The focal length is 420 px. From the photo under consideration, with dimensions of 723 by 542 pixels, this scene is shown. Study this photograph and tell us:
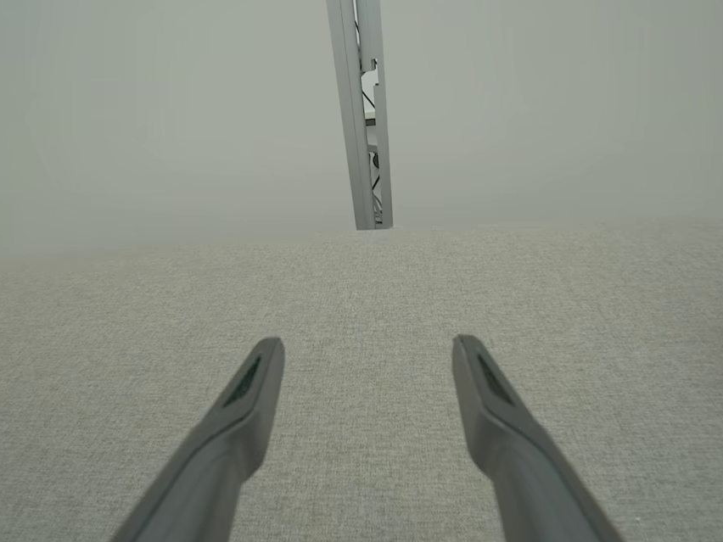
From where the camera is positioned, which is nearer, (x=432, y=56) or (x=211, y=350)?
(x=211, y=350)

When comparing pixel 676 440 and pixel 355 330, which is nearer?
pixel 676 440

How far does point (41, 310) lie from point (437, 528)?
1.170ft

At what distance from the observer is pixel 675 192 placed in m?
0.67

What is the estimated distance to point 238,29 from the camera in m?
0.62

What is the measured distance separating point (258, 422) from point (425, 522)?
0.12 m

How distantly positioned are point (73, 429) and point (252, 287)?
15.5cm

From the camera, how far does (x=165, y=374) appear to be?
250mm

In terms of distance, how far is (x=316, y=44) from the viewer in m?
0.63

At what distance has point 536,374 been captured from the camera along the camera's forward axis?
0.23 metres

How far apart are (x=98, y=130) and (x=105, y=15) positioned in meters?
0.17

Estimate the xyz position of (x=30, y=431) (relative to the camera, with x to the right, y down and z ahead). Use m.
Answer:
(-0.183, 0.088, 0.221)

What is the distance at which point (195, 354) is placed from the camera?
0.27 m

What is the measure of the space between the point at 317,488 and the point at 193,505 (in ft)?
0.43

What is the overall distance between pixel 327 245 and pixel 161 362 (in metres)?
0.20

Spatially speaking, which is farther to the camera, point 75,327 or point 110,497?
point 75,327

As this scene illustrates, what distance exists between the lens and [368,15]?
0.61 meters

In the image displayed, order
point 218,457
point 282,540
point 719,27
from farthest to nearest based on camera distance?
point 719,27 → point 282,540 → point 218,457

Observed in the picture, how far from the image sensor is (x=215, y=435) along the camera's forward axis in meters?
0.07

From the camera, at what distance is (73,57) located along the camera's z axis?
656 mm

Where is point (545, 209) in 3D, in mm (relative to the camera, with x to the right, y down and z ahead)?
(304, -101, 706)

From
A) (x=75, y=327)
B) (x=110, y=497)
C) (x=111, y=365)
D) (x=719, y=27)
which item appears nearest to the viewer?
(x=110, y=497)

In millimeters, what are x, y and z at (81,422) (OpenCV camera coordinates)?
(-155, 84, 223)
